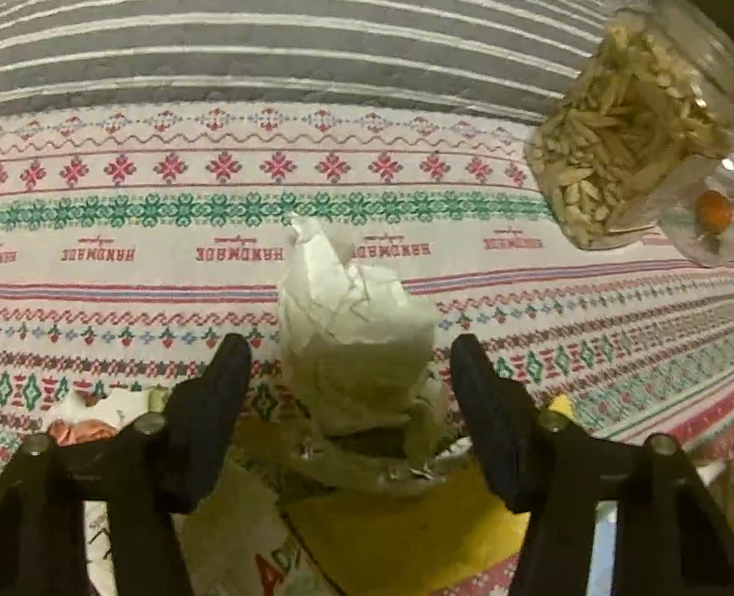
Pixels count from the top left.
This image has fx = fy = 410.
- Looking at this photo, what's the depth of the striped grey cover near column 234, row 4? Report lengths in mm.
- 190 millimeters
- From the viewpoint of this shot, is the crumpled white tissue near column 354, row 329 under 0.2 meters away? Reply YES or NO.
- YES
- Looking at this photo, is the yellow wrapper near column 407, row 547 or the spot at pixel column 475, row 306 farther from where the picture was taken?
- the spot at pixel column 475, row 306
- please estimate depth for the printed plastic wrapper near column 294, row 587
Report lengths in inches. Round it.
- 4 inches
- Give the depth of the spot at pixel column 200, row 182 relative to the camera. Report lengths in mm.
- 183 millimeters
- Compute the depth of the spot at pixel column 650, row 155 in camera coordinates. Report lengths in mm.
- 161 millimeters
